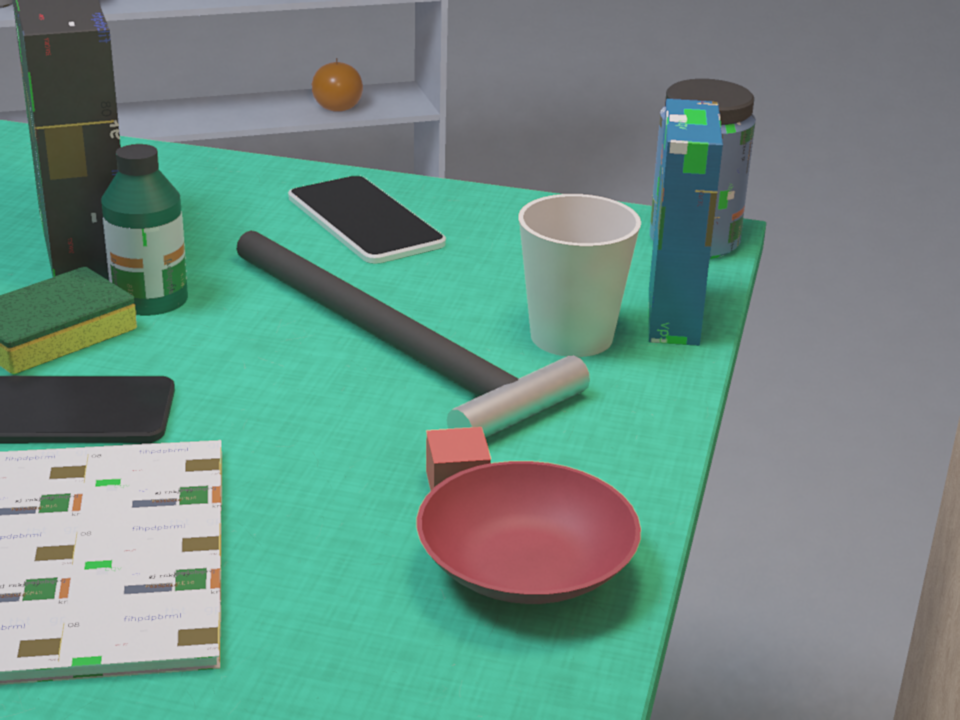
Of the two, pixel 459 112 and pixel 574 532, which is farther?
pixel 459 112

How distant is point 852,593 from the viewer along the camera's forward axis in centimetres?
207.6

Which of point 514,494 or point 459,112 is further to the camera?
point 459,112

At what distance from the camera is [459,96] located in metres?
3.712

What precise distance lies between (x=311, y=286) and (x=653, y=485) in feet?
1.095

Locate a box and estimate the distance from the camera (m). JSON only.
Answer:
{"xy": [70, 124], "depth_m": 1.121}

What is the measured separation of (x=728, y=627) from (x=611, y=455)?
1.071 metres

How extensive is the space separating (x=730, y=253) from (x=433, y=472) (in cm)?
43.9

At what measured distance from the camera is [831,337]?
2705mm

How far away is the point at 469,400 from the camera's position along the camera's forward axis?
1059 millimetres

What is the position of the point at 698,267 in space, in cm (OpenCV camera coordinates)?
(15.8, -6.7, 110.3)

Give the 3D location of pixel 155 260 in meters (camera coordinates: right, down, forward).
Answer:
(-0.241, -0.074, 1.132)

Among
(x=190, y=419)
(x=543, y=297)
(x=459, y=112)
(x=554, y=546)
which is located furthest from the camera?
(x=459, y=112)

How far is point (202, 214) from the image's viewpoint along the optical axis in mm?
1313

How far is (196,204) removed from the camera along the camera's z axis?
4.364ft

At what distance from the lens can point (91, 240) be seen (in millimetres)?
1171

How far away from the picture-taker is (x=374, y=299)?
113.1 centimetres

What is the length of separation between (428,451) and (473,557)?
0.301 ft

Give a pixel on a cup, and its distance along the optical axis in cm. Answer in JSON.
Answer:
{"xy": [576, 272], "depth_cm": 107.1}
